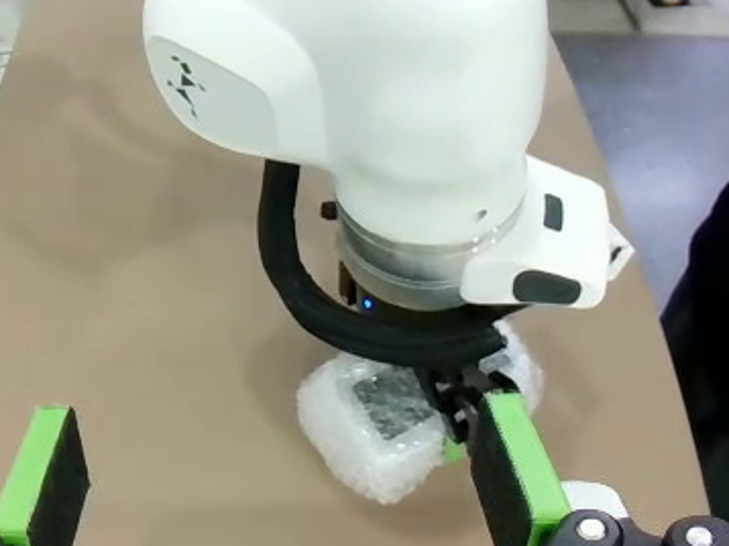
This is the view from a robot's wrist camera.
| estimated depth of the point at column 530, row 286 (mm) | 326 |
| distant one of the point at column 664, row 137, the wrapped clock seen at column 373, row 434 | point at column 664, row 137 |
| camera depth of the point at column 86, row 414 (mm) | 508 |
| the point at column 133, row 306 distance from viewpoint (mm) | 561 |
